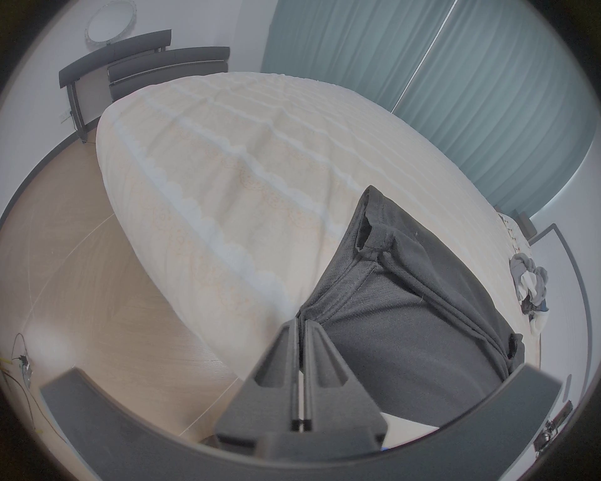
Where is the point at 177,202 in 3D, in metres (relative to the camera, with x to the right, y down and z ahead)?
(-0.095, -0.030, 0.108)

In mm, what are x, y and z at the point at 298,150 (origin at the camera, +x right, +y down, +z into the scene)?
(-1, -110, 183)

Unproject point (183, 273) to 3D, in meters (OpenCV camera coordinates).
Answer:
(-0.076, 0.021, 0.092)

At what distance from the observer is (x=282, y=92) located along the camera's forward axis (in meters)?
0.326

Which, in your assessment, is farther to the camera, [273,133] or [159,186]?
[273,133]

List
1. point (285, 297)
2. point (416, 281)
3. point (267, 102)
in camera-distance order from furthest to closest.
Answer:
point (267, 102), point (416, 281), point (285, 297)

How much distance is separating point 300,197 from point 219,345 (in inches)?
5.15

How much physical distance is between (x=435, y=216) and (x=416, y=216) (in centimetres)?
6.5

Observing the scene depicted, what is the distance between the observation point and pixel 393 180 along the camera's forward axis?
0.222 metres

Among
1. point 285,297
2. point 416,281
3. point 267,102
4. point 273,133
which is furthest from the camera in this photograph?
point 267,102

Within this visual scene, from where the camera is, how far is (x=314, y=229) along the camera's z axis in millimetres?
129

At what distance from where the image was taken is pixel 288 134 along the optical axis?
0.651 feet

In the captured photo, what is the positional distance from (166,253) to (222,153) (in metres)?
0.110

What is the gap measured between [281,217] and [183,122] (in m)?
0.197

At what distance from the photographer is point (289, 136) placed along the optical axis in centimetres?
19.6

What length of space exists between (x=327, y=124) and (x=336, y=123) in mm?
32

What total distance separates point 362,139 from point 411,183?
12.6 centimetres

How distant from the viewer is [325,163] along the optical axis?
183mm

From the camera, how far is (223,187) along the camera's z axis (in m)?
0.124

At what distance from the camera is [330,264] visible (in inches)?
4.54

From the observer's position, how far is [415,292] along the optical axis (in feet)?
0.394

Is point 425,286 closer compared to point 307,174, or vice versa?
point 425,286
